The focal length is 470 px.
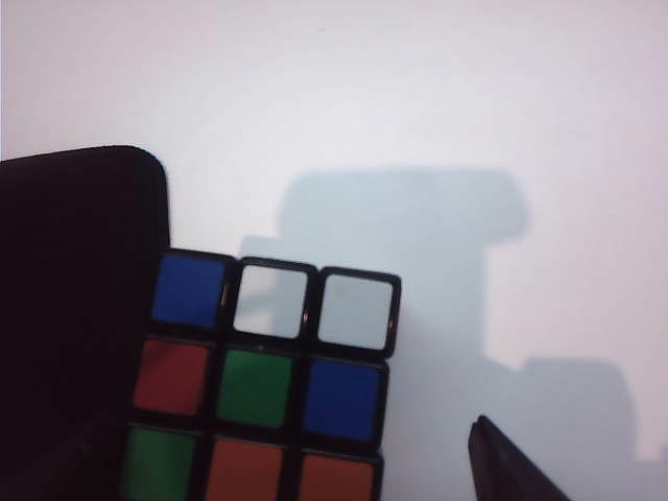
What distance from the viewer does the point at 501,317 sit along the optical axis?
0.520ft

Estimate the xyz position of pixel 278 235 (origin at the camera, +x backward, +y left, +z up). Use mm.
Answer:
(-168, 22, 5)

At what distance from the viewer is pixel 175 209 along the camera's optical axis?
171 millimetres

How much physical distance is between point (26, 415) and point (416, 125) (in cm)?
16.7

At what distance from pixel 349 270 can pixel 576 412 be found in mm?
99

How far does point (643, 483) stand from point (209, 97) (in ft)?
0.643

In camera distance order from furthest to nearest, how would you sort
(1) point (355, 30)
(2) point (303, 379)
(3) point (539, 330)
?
(1) point (355, 30), (3) point (539, 330), (2) point (303, 379)

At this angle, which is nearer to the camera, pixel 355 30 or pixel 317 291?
pixel 317 291

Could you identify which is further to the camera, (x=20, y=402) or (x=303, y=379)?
(x=20, y=402)

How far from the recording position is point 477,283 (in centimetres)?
16.1

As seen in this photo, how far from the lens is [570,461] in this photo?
0.151 metres

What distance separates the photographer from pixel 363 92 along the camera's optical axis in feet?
0.569

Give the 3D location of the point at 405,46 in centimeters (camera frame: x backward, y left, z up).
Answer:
(-17.5, -2.4, 7.4)

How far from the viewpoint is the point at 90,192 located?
0.560 ft

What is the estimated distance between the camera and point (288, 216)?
16.8cm

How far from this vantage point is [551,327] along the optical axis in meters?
0.157

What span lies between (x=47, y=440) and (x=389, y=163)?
150 mm

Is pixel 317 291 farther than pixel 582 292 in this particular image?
No

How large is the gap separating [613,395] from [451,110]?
0.358 ft

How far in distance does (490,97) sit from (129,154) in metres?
0.131

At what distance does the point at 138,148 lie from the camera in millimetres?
172

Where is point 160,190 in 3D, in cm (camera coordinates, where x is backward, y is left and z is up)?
(-17.0, 6.4, 2.1)

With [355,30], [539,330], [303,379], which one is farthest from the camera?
[355,30]
